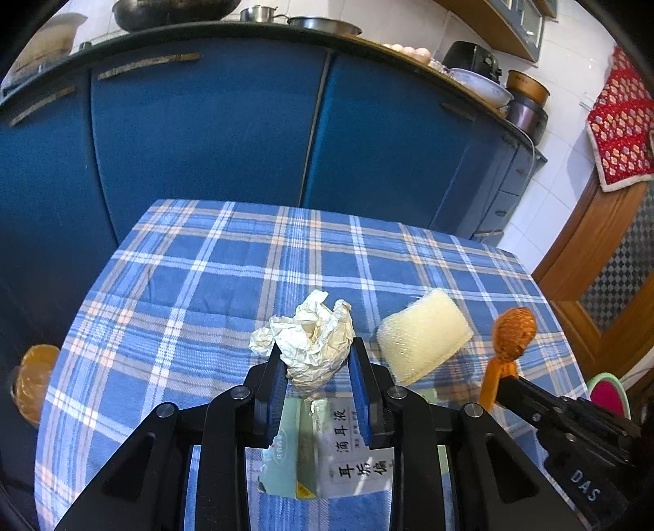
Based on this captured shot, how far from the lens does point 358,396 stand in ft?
0.29

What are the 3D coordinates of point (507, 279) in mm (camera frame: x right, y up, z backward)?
(262, 0, -284)

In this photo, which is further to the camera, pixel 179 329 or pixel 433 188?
pixel 433 188

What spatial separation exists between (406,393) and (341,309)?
0.05 m

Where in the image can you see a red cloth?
(621, 123)

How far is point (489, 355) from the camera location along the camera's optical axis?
0.19 meters

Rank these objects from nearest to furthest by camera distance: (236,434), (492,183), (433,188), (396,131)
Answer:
1. (236,434)
2. (396,131)
3. (433,188)
4. (492,183)

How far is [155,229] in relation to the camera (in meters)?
0.23

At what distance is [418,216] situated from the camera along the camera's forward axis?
27.46 inches

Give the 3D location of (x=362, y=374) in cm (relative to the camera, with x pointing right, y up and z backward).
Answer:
(1.6, -3.6, -9.0)

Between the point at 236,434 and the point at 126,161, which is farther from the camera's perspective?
the point at 126,161

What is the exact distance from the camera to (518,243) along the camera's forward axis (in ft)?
3.54

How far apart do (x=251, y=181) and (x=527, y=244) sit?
55.01 inches

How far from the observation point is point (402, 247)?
27.8 centimetres

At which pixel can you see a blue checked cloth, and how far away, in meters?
[229, 278], 0.201 meters

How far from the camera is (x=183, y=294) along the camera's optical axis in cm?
18.0

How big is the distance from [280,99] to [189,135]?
0.15 meters

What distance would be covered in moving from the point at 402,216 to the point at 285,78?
0.48 meters

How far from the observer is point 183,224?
0.24 metres

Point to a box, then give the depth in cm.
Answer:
(327, 454), 10.2 cm
